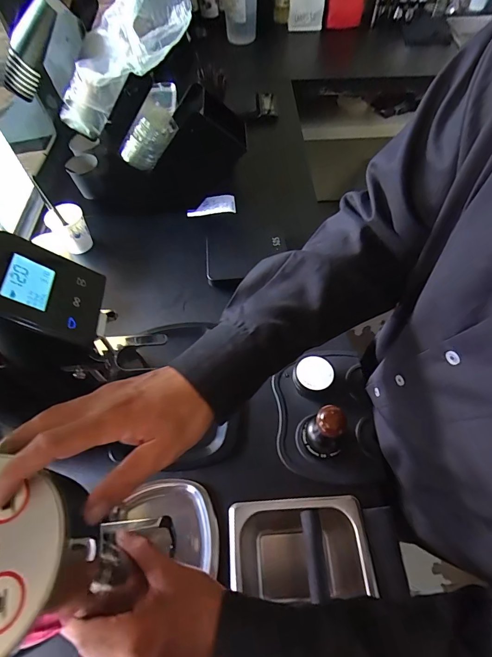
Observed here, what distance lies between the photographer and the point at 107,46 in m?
0.495

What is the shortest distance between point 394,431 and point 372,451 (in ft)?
0.288

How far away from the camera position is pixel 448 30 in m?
1.331

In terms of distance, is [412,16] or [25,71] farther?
[412,16]

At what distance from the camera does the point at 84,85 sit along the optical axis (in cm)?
53.1

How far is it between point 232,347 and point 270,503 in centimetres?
28.6

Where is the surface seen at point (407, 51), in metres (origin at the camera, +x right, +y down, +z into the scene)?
(0.628, -1.071, 1.346)

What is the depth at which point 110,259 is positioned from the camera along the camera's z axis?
2.389 ft

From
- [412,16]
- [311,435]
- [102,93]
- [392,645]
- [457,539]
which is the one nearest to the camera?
[392,645]

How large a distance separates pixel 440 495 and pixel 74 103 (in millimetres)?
731

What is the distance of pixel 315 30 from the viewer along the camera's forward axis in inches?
51.01

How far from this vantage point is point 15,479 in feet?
0.710

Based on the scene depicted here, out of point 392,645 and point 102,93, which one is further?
point 102,93

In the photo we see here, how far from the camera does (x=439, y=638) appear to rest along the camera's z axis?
0.274 m

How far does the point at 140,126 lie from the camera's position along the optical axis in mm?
614

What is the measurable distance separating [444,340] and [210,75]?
2.585 feet

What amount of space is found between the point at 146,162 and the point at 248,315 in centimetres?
50.3

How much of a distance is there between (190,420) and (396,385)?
244 millimetres

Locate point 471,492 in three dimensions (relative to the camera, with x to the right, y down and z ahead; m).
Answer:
(0.180, 0.131, 0.277)

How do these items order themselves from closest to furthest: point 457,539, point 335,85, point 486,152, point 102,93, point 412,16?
point 486,152 < point 457,539 < point 102,93 < point 335,85 < point 412,16

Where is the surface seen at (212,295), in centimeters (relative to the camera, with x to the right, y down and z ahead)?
(-6.4, -6.4, 67.2)

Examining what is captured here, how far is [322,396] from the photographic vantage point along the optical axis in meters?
0.542

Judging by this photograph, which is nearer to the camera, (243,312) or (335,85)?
(243,312)
